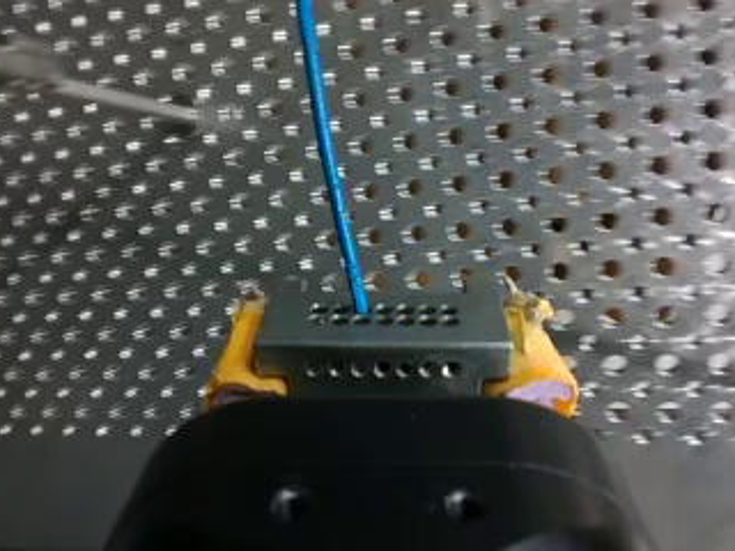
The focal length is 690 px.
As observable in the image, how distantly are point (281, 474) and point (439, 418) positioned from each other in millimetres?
20

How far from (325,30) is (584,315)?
0.547 feet

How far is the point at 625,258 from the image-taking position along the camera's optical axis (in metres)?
0.287

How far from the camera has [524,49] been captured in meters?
0.285

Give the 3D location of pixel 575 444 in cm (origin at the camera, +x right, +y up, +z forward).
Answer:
(2.5, -2.0, 8.2)

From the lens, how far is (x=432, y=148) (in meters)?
0.299

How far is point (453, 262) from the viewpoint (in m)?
0.304

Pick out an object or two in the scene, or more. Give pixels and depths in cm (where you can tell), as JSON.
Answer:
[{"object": "bench", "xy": [641, 148], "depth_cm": 27.8}, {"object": "connector", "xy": [380, 366], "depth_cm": 11.5}, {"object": "cable", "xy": [329, 148]}]

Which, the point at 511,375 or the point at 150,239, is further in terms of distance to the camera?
the point at 150,239

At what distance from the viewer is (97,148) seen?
342mm

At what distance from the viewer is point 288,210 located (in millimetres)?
319

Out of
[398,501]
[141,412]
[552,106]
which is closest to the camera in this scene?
[398,501]

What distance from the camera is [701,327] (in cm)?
28.5

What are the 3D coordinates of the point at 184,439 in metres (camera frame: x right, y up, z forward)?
(-0.022, -0.020, 0.083)

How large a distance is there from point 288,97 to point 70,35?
4.42 inches

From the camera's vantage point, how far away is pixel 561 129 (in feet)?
0.936

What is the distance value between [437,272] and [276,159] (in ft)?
0.297

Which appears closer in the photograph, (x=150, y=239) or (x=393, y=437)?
(x=393, y=437)
